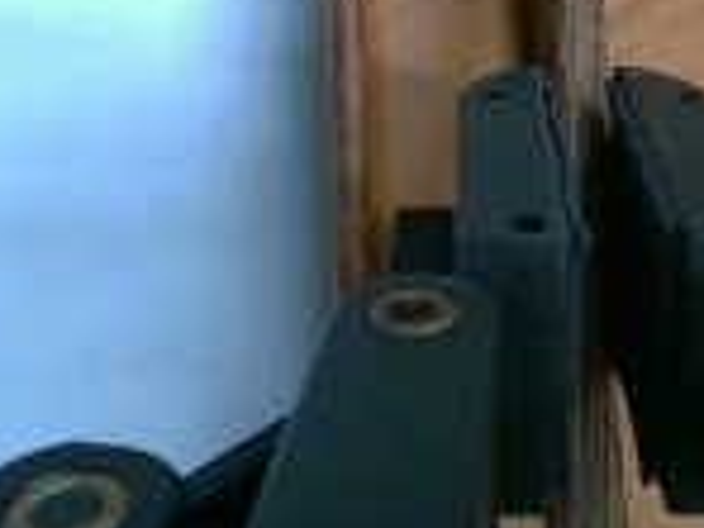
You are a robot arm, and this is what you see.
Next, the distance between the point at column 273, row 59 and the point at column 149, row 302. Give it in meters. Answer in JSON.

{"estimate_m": 0.031}

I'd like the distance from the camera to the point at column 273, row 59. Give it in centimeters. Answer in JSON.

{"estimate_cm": 11.9}

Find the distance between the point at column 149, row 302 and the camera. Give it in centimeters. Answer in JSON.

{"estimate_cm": 11.0}

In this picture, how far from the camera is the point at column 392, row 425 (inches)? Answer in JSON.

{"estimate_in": 2.5}

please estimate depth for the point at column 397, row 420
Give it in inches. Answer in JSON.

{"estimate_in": 2.6}

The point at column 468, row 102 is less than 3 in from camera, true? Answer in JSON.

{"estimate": false}

